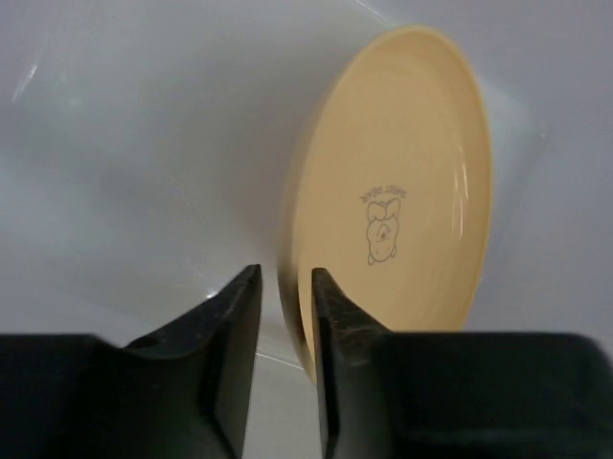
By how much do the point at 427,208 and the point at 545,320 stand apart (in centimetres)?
18.2

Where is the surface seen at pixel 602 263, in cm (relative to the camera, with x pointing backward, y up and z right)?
(-32.3, -2.6, 26.4)

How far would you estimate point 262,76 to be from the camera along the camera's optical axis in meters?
0.23

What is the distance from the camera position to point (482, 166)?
239 mm

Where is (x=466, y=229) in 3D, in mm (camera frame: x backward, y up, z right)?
(-244, 3, 109)

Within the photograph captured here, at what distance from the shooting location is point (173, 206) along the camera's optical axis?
0.737ft

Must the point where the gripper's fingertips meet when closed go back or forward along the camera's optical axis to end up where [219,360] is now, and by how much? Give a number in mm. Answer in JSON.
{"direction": "back", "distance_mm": 70}

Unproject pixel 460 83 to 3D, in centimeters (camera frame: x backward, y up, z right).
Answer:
(-21.4, 8.6, 9.2)

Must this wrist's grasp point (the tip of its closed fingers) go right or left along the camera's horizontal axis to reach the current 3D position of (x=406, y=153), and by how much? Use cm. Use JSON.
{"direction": "right", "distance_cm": 6.4}

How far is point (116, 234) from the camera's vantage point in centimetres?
21.8

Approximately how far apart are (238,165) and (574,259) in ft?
0.95

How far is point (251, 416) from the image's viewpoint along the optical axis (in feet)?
0.84

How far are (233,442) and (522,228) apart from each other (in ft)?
0.93

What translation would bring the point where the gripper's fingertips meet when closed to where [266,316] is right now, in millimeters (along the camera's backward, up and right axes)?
(-99, -39, -16)

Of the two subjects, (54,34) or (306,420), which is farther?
(306,420)

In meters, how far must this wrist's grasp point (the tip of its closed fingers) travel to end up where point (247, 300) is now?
0.04

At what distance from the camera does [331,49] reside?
0.23 metres

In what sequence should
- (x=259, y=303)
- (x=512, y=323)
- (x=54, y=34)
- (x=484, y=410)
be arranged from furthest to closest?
(x=512, y=323) > (x=54, y=34) > (x=259, y=303) > (x=484, y=410)

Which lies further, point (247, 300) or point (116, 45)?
point (116, 45)

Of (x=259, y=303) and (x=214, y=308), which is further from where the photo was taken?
(x=259, y=303)

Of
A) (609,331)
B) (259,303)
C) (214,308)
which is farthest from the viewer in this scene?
(609,331)

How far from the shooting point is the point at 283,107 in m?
0.23

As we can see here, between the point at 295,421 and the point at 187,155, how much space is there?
19.6 cm

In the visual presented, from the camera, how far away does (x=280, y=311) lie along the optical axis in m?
0.25

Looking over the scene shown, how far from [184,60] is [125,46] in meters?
0.03

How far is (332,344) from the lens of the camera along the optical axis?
0.247ft

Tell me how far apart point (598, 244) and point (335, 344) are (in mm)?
349
